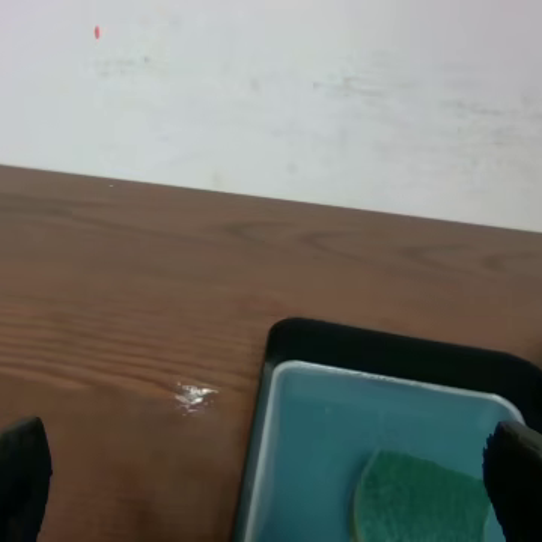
| lateral and vertical gripper move to the green sponge at 420,503 | 0.078 metres to the right / 0.144 metres down |
| TCP to the green sponge at 420,503 along tool axis | 0.101 metres |
